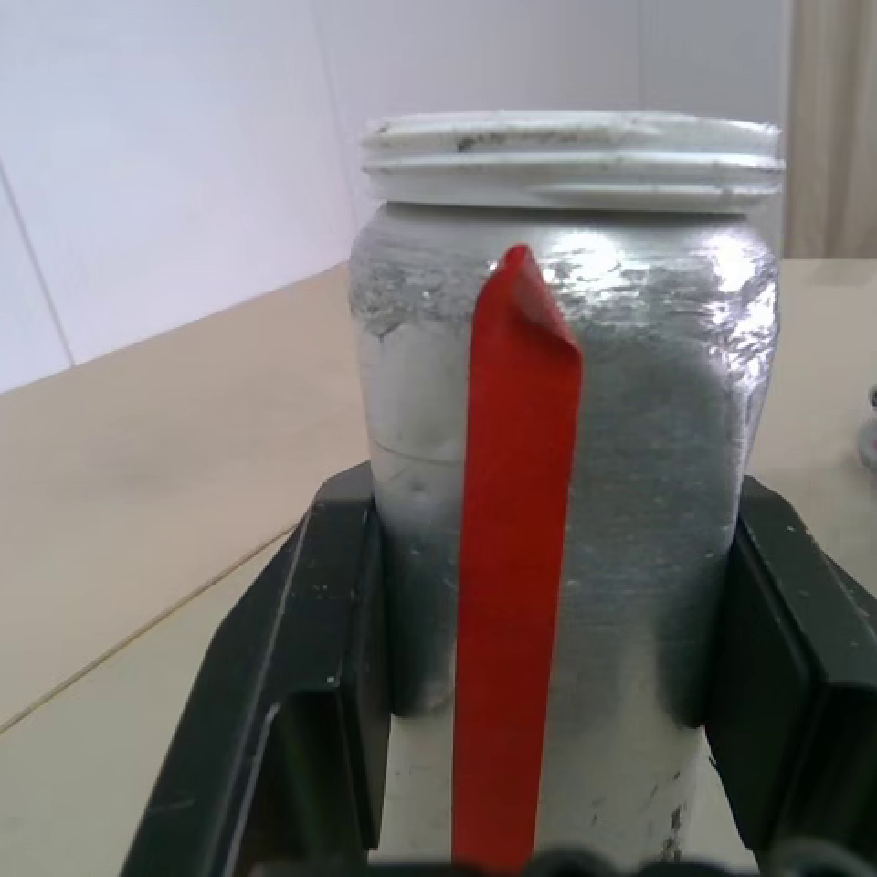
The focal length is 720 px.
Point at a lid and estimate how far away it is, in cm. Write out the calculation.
Pixel: (474, 159)
Edge pixels: (364, 153), (782, 164)
Size in pixels = √((782 − 364)² + (164 − 153)²) = 418 px
Actual size ≈ 3.7 cm
Depth = focal length × actual size ÷ size in pixels = 720 × 3.7 ÷ 418 = 6.4 cm
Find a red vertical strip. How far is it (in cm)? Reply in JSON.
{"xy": [523, 357], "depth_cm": 5.9}
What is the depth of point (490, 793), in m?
0.07
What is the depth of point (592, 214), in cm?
6.1
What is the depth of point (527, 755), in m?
0.07
